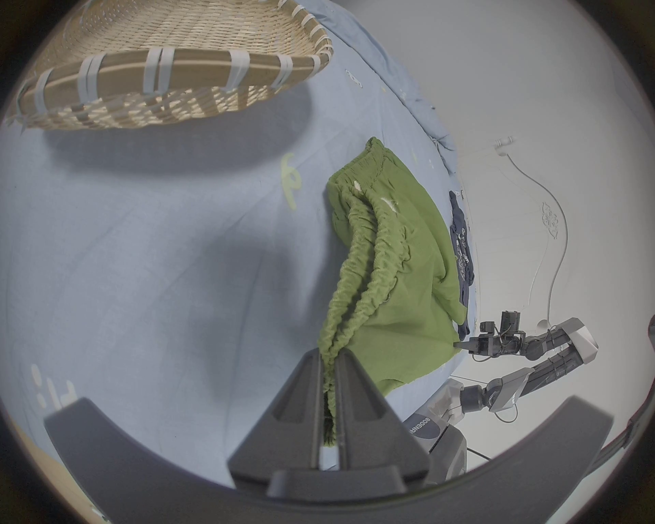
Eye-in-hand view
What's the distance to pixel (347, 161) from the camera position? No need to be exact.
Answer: 19 cm.
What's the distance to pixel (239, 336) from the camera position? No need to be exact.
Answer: 10 cm.
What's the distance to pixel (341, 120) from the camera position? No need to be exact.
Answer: 20 cm.
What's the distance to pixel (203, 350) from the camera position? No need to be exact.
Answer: 8 cm.
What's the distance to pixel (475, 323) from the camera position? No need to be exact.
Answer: 78 cm.
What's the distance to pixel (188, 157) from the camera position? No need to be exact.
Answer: 9 cm.
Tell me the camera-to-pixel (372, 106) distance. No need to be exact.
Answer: 28 cm.
